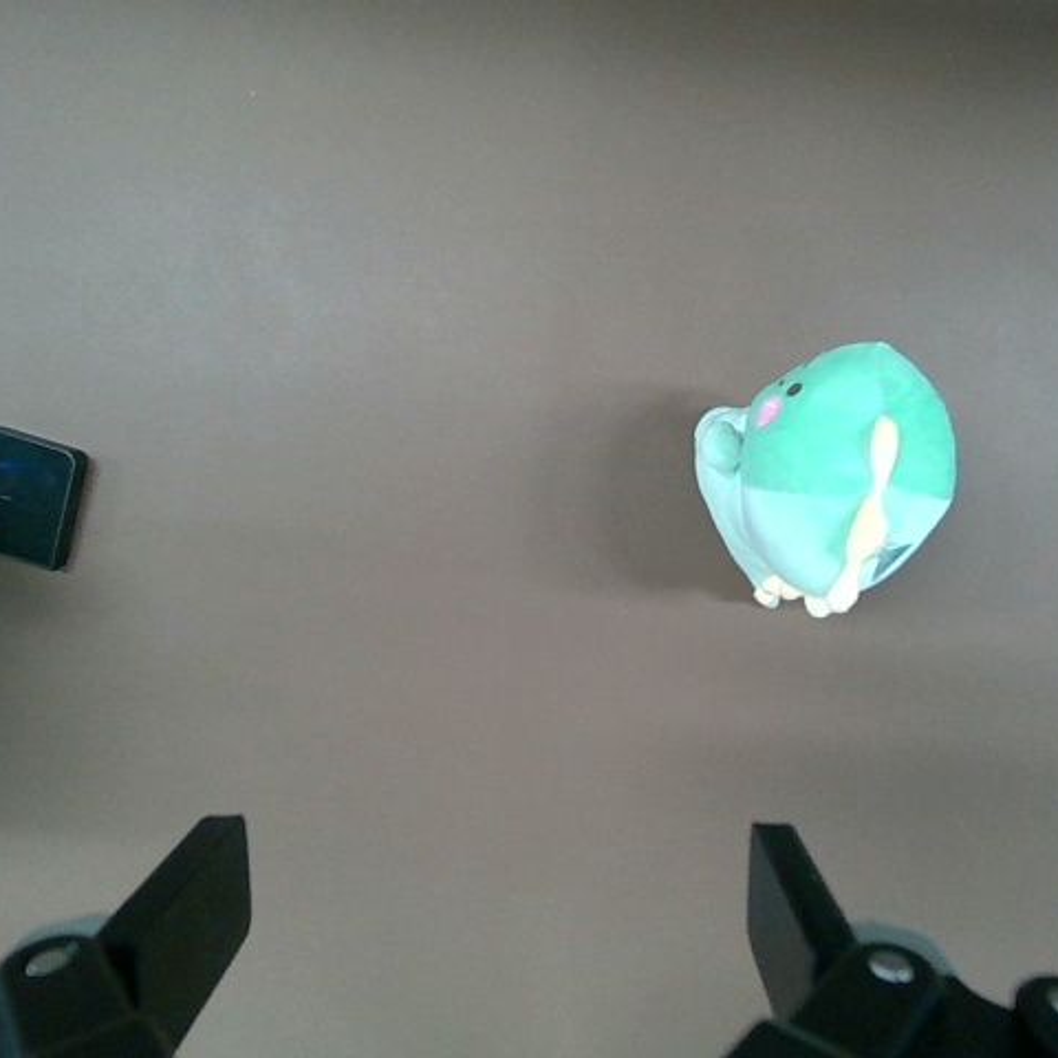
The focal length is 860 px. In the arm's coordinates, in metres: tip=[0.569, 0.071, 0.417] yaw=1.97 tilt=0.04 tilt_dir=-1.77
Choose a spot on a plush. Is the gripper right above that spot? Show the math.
Plush: at (825, 479)
Spot straight below the gripper: (564, 563)
Offset right in the image ≈ 0.126 m
Offset up in the image ≈ 0.061 m
Image right, in the arm's axes = (cos(yaw), sin(yaw)) = (cos(1.97), sin(1.97)) = (-0.389, 0.921)
Image up, in the arm's axes = (-sin(yaw), cos(yaw)) = (-0.921, -0.389)
Move = offset right × image right + offset up × image up = 0.126 × (-0.389, 0.921) + 0.061 × (-0.921, -0.389) = (-0.105, 0.092) m
Target = tip + move = (0.569, 0.071) + (-0.105, 0.092) = (0.464, 0.163) m
Distance to move = √((-0.105)² + 0.092²) = 0.140 m
Lined up (within 0.02 m)? 0.140 ≥ 0.02, so no
